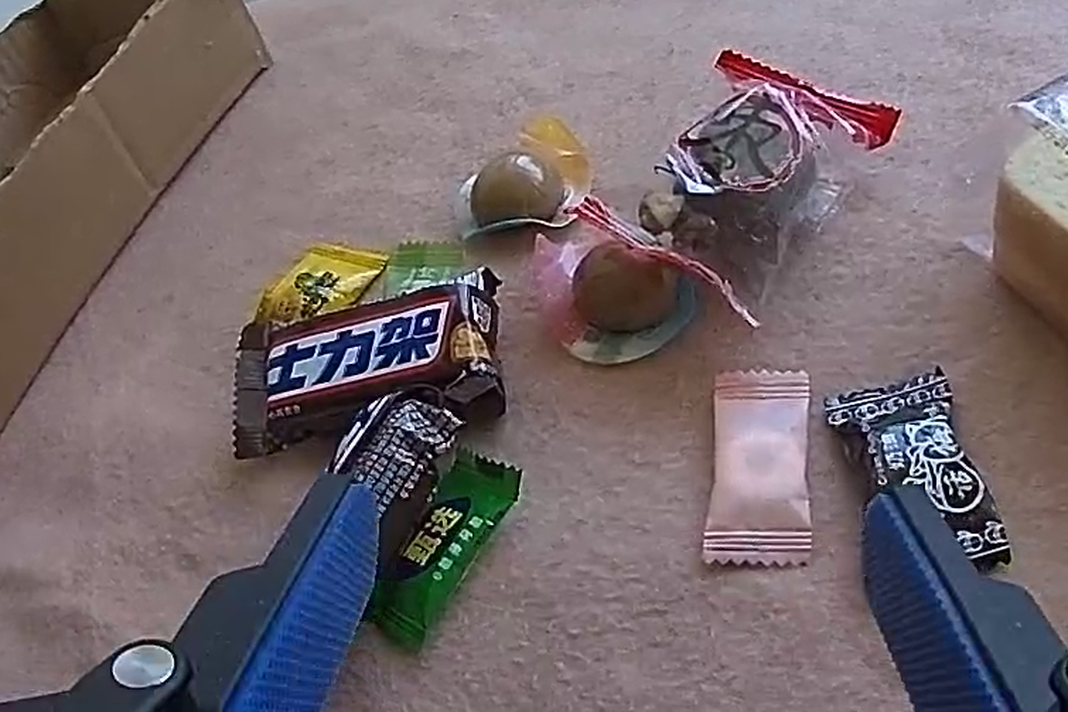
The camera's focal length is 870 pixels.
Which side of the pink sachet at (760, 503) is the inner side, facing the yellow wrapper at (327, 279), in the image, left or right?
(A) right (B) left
B
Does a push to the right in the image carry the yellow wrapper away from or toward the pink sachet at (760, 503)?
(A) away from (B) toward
B
